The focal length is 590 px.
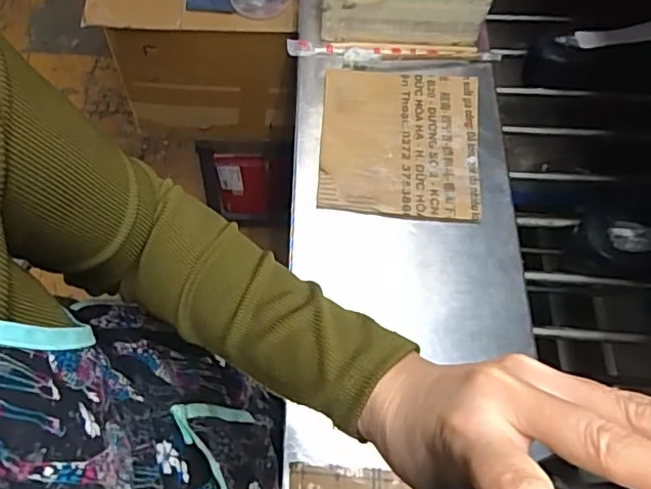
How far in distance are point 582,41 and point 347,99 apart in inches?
12.38

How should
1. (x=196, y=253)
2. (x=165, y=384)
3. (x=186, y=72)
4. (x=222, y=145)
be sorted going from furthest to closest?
(x=222, y=145) > (x=186, y=72) > (x=165, y=384) > (x=196, y=253)

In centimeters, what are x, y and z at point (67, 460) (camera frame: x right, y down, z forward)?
(-9.1, 7.7, 20.5)

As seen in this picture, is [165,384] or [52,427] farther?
[165,384]

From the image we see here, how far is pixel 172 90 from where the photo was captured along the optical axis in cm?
99.5

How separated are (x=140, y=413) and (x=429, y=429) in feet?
0.51

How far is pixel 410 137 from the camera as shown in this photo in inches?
27.08

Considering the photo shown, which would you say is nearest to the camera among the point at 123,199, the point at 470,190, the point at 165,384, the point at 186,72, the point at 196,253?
the point at 123,199

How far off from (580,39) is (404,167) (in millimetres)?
307

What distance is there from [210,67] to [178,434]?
705 millimetres

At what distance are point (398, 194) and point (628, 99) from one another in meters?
0.37

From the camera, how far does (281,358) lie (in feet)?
1.01

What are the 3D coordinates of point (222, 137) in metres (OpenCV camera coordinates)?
(-0.201, -0.208, 1.127)

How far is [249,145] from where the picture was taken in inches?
47.78

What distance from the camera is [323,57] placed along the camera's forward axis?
0.75 m

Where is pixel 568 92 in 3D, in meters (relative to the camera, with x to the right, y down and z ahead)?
(0.313, -0.199, 0.803)

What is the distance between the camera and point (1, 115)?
0.677 feet

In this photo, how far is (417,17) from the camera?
0.72m

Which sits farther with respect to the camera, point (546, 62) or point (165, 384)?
point (546, 62)

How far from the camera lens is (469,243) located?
2.091 ft

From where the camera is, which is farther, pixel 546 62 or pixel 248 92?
pixel 248 92

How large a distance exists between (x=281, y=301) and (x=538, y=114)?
634 millimetres

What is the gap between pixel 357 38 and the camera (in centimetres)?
74.9
